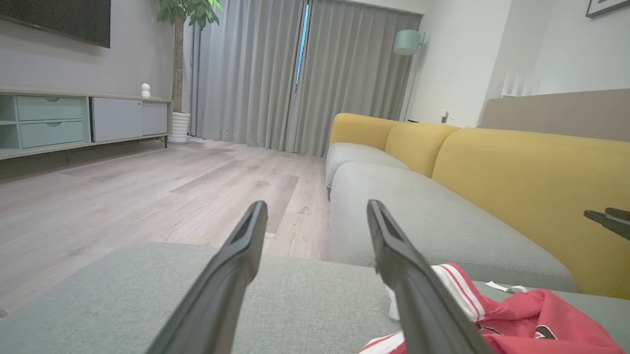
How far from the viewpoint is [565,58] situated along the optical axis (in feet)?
4.564

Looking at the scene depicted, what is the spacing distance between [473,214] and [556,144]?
1.151 feet

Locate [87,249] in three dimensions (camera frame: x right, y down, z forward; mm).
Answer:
(-828, 265, 878)

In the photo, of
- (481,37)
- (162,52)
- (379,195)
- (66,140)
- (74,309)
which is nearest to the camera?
(74,309)

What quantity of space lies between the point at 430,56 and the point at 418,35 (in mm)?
290

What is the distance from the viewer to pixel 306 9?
3.312 metres

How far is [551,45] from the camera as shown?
150.5 cm

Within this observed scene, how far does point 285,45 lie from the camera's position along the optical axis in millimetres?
3409

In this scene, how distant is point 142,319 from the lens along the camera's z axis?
0.792 ft

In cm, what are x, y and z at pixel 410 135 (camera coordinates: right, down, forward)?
(77.0, -33.8, 205.2)

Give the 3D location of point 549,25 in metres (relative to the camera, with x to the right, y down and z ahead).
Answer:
(1.469, -0.953, 1.534)

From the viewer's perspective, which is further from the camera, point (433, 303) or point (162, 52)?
point (162, 52)

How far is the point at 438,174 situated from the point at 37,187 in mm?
2245

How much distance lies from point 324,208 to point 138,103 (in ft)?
5.927

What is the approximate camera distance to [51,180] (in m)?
1.404

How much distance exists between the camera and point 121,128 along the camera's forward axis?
197.4cm

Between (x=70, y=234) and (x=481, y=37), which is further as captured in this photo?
(x=481, y=37)

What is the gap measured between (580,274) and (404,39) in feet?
9.499

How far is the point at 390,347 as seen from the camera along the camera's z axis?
22.4 centimetres

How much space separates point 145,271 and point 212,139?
143.81 inches

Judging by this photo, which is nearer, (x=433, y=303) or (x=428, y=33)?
(x=433, y=303)

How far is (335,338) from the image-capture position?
24.9 cm

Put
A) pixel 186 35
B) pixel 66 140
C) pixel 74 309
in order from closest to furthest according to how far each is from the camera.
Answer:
pixel 74 309 < pixel 66 140 < pixel 186 35
